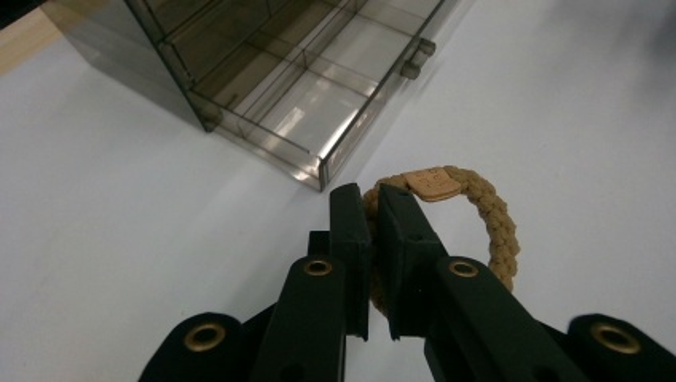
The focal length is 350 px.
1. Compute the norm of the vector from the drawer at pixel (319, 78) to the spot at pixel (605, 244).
Around 210 mm.
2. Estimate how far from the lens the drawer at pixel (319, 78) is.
Around 257 mm.
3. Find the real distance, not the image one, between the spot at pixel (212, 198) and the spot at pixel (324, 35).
Around 158 mm.
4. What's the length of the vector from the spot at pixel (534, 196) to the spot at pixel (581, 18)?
Around 174 mm.
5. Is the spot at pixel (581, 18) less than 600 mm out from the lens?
Yep.
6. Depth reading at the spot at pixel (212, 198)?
Around 216 mm.
